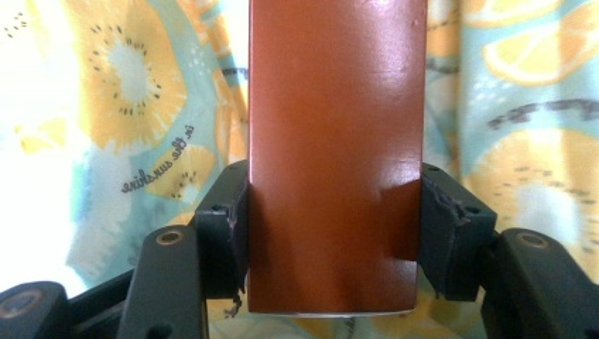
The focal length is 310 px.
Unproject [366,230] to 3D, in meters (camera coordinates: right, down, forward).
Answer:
(0.018, 0.016, 0.080)

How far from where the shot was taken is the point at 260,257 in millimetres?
81

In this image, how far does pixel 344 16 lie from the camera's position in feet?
0.26

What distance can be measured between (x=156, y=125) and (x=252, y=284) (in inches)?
2.15

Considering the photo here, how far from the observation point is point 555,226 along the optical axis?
0.09 m

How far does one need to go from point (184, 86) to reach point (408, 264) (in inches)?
3.48

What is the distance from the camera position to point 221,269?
70mm

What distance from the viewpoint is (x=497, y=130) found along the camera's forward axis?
0.10 m

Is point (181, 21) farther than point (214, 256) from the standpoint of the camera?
Yes

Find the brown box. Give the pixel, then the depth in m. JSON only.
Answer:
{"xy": [336, 140], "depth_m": 0.079}

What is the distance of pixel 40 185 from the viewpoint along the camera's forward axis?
14.2 centimetres

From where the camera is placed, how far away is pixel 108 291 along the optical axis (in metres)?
0.06

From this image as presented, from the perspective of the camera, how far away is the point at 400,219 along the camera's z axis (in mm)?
80

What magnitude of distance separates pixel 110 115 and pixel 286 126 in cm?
4.4

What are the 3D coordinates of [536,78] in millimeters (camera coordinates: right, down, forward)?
(74, -28, 95)

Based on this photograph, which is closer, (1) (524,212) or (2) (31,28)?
(1) (524,212)

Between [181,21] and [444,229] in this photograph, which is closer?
[444,229]

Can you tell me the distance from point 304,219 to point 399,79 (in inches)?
1.71
